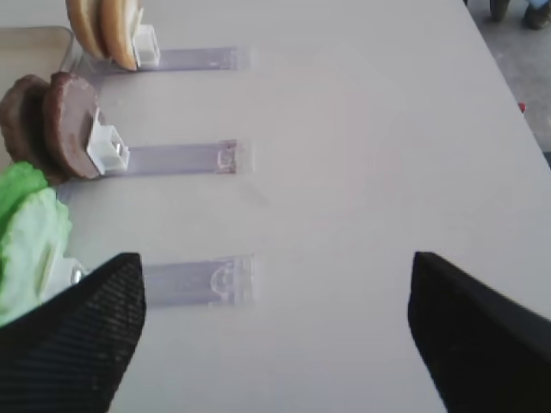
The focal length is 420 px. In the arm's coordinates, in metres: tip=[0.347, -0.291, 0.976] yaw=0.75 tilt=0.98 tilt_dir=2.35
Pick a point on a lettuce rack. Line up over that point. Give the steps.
Lettuce rack: at (200, 280)
Spot straight below the gripper: (285, 396)
Gap right in the image ≈ -0.067 m
Gap up in the image ≈ 0.083 m
Image right, in the arm's axes = (cos(yaw), sin(yaw)) = (cos(0.75), sin(0.75)) = (0.732, 0.682)
Image up, in the arm's axes = (-sin(yaw), cos(yaw)) = (-0.682, 0.732)
Move = gap right × image right + gap up × image up = -0.067 × (0.732, 0.682) + 0.083 × (-0.682, 0.732) = (-0.106, 0.015) m
Target = tip + move = (0.347, -0.291) + (-0.106, 0.015) = (0.241, -0.276) m
Length of the move = √((-0.106)² + 0.015²) = 0.107 m
Lined up to begin with (within 0.02 m)? 0.107 ≥ 0.02, so no
